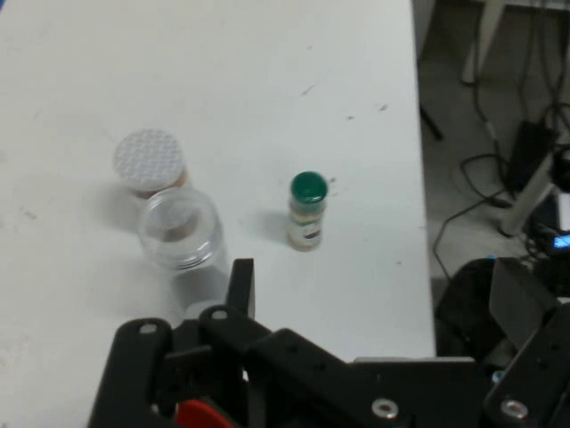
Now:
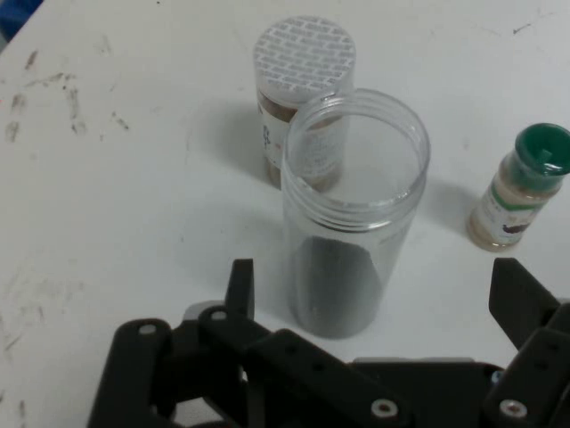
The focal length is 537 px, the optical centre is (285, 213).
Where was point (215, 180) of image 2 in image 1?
[108, 243]
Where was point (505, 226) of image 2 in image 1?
[304, 235]
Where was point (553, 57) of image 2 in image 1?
[331, 107]
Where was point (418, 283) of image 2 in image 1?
[260, 284]
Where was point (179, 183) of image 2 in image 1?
[82, 250]
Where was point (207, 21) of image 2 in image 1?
[79, 122]
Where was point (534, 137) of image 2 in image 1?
[299, 183]
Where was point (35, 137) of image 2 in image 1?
out of view
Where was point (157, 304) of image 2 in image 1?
[83, 340]
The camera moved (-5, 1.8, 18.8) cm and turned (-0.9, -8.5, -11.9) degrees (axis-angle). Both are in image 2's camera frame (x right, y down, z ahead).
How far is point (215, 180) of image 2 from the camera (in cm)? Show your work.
Match in image 1: (108, 243)
Lens distortion: small
With the camera's turn undone = (108, 243) rotated by (0.9, 8.5, 11.9) degrees = (191, 206)
Disparity in y = 206 - 180 = 26 px
Pixels from centre = 206 - 213 = -7 px
Depth = (focal length * move down - pixels from centre * move ahead) / disparity = (537 * 1.8 - (-7) * 18.8) / 26 = (966.6 - (-131.6)) / 26 = 1098.2 / 26 = 42.2 cm
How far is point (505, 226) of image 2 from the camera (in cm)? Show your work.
Match in image 1: (304, 235)
Lens distortion: small
With the camera's turn undone = (304, 235) rotated by (0.9, 8.5, 11.9) degrees = (380, 239)
Disparity in x = 380 - 505 = -125 px
Pixels from centre = 380 - 285 = 95 px
Depth = (focal length * move right - pixels from centre * move ahead) / disparity = (537 * (-5) - 95 * 18.8) / (-125) = (-2685 - 1786) / (-125) = -4471 / (-125) = 35.8 cm
